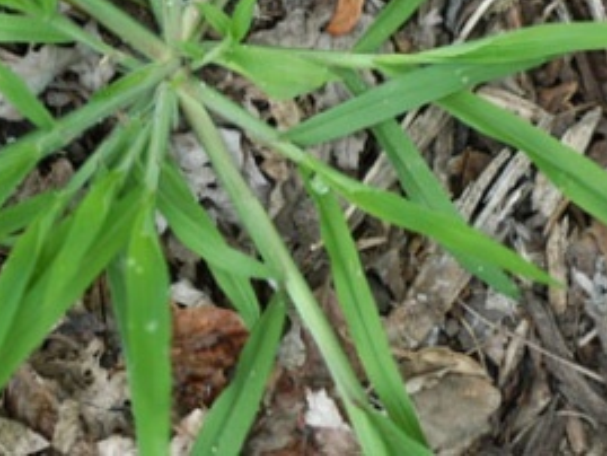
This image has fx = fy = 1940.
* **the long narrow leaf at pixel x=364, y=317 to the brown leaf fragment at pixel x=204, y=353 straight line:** 3 in
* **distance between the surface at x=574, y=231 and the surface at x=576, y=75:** 2 in
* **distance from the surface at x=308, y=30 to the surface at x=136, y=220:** 6 in
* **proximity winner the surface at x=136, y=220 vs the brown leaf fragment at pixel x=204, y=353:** the surface at x=136, y=220
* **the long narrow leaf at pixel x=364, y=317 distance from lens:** 24 in
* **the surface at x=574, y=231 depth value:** 28 in
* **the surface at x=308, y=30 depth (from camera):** 27 in
